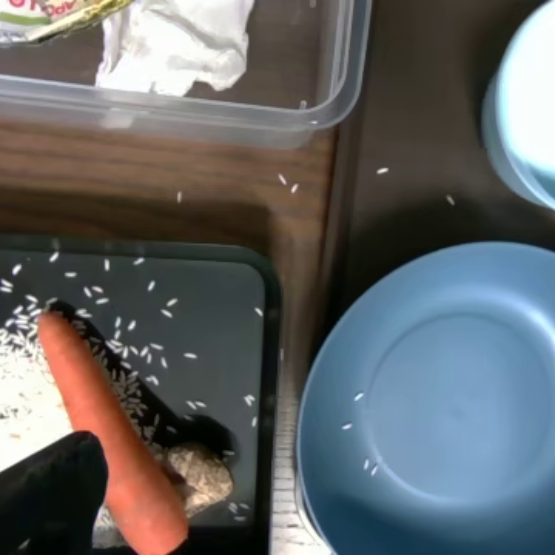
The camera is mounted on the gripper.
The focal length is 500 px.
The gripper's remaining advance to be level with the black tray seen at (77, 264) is 7.1 inches.
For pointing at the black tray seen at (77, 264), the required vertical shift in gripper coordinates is down.
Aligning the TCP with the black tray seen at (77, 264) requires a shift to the left.
